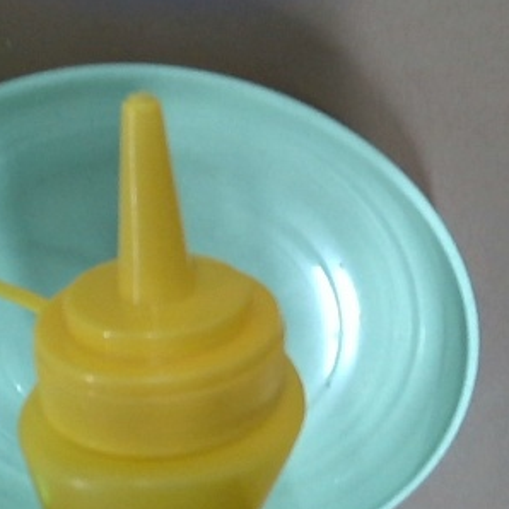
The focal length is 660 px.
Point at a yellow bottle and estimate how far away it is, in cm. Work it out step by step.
Pixel: (161, 421)
Endpoints: (28, 460), (282, 327)
Span in the image = sqrt((282 - 28)^2 + (460 - 327)^2) = 287 px
True span ≈ 4.4 cm
Distance = focal length * true span / span in the image = 660 * 4.4 / 287 = 10.1 cm
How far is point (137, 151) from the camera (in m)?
0.101
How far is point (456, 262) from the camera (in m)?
0.185
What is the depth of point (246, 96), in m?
0.161
